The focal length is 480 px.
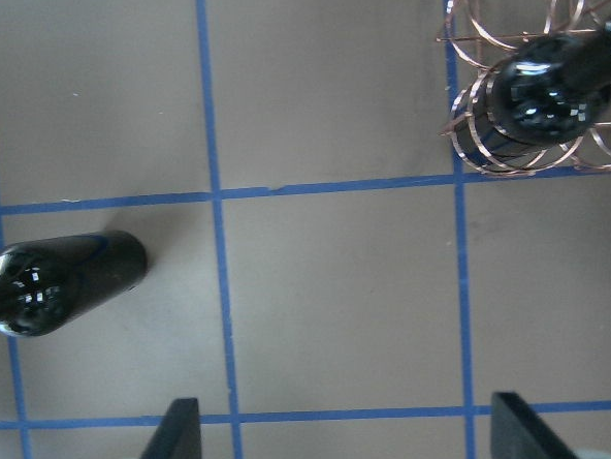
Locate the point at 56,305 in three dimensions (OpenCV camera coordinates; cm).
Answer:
(-18.0, 5.5, 34.6)

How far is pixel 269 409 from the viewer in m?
0.51

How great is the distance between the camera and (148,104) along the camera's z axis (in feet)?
1.60

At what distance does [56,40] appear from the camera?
489mm

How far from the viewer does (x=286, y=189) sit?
1.593ft

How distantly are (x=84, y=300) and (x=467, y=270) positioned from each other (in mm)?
352

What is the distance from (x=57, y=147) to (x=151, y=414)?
30.1 centimetres

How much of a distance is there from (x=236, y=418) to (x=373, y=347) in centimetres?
16.5

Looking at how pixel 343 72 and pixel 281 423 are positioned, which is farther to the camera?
pixel 281 423

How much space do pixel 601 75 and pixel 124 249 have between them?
40.7 cm

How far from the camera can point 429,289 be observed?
0.48 meters

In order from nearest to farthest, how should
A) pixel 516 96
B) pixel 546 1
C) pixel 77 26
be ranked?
1. pixel 516 96
2. pixel 546 1
3. pixel 77 26

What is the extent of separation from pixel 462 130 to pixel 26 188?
445mm

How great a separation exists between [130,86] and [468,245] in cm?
37.8

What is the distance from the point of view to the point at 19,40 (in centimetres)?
49.2

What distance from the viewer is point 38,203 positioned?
1.666 ft

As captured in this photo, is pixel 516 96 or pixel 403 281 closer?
pixel 516 96

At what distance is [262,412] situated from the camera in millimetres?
510

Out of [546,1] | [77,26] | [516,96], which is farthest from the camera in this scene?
[77,26]

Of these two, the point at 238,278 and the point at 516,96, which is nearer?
the point at 516,96

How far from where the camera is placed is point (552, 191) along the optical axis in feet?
1.52

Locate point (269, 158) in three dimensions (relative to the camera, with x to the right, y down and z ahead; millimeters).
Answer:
(-36, -72, 484)

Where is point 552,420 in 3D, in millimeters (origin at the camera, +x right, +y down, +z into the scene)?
(254, 196, 486)
